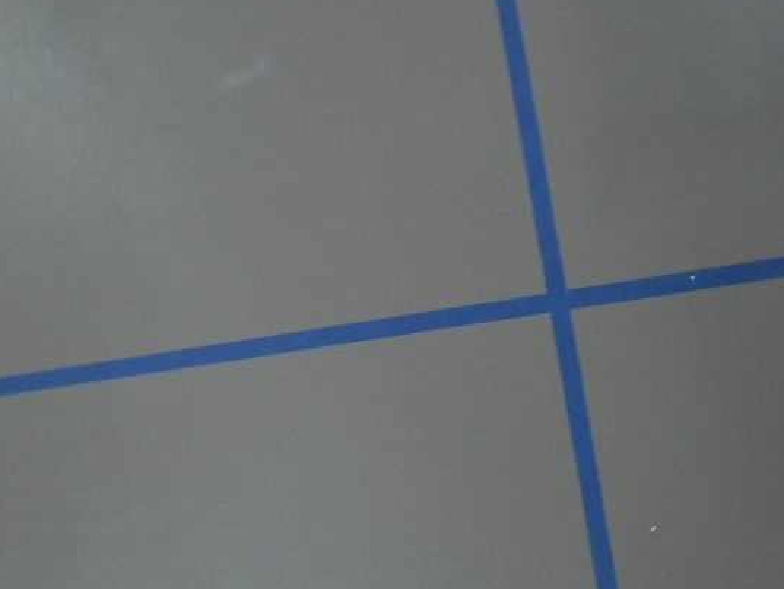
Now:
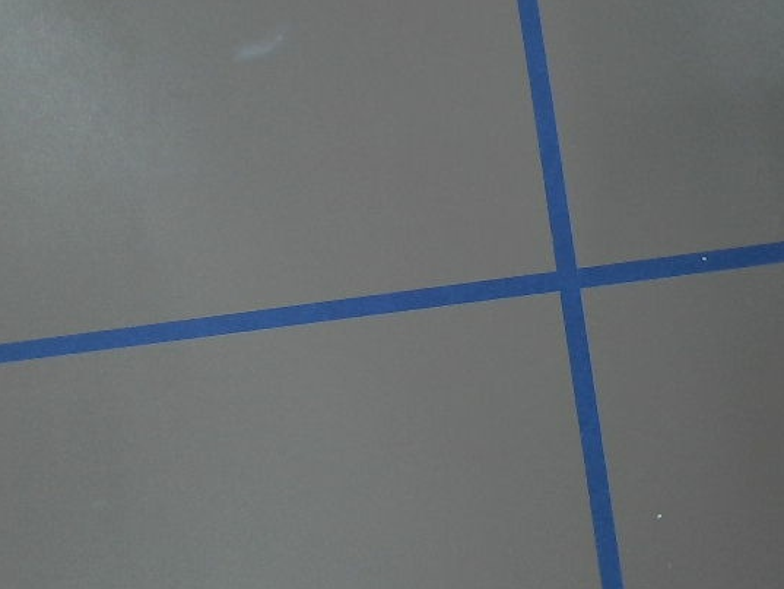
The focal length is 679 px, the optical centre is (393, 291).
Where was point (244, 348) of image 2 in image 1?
[241, 377]
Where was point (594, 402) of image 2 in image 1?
[587, 421]
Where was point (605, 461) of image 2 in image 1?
[598, 477]
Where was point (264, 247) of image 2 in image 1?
[257, 277]
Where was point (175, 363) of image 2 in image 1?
[174, 394]
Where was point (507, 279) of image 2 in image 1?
[498, 302]
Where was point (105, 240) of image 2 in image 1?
[98, 274]
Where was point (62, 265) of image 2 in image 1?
[56, 300]
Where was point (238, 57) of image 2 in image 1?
[222, 85]
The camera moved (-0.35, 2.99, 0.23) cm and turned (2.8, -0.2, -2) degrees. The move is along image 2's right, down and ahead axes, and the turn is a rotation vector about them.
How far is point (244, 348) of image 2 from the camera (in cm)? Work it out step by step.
Same point in image 1: (241, 377)
Lens distortion: small
Corrected for the turn = (241, 377) rotated by (-2.8, 0.2, 2) degrees = (239, 405)
Shift in y = 405 − 348 = 57 px
Pixels from centre = 405 − 291 = 114 px
Depth = (focal length × move down − pixels from centre × move ahead) / shift = (679 × 2.99 − 114 × 0.23) / 57 = (2030.21 − 26.22) / 57 = 2003.99 / 57 = 35.2 cm
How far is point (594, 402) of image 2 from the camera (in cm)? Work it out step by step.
Same point in image 1: (587, 421)
Lens distortion: small
Corrected for the turn = (587, 421) rotated by (-2.8, 0.2, 2) degrees = (586, 463)
Shift in y = 463 − 402 = 61 px
Pixels from centre = 463 − 291 = 172 px
Depth = (focal length × move down − pixels from centre × move ahead) / shift = (679 × 2.99 − 172 × 0.23) / 61 = (2030.21 − 39.56) / 61 = 1990.65 / 61 = 32.6 cm
